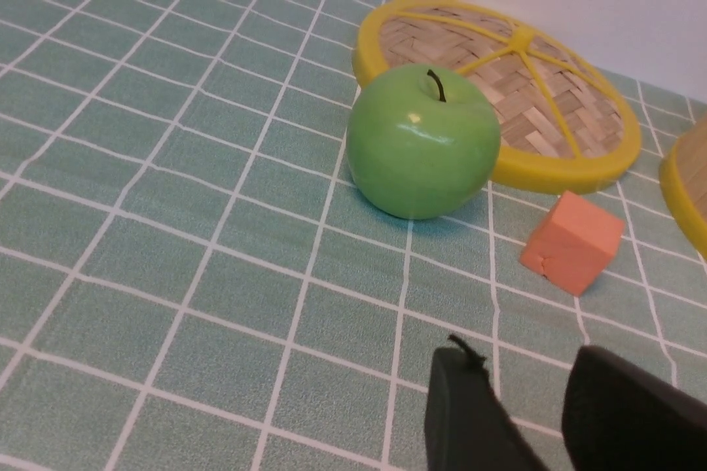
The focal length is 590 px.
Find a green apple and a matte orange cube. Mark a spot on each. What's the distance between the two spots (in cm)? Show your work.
Green apple: pixel (424, 129), depth ≈ 28.3 cm
Matte orange cube: pixel (569, 250), depth ≈ 30.9 cm
Difference in the image plane ≈ 10.0 cm
Depth difference = 30.9 - 28.3 = 2.6 cm
Total distance = sqrt(difference in the image plane^2 + depth difference^2) = sqrt(10.0^2 + 2.6^2) = 10.3 cm
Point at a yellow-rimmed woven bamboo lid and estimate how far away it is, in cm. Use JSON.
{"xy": [564, 113], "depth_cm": 40.5}
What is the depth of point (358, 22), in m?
0.477
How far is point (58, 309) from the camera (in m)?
0.238
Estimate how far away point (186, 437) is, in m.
0.216
